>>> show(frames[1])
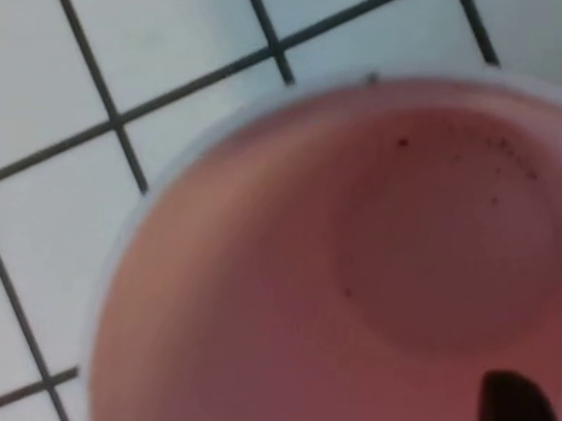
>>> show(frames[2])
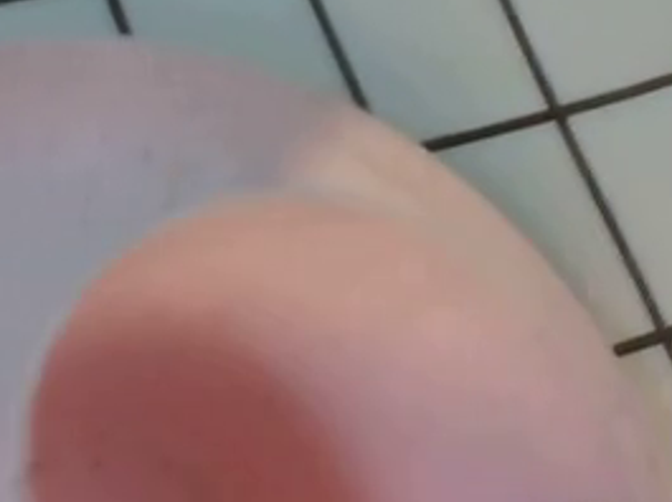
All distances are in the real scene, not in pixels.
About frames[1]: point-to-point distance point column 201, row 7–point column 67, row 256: 100 millimeters.
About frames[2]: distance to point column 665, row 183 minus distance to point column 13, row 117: 46 millimeters.
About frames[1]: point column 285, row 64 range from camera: 276 millimeters.
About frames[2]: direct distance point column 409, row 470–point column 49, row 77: 92 millimeters.
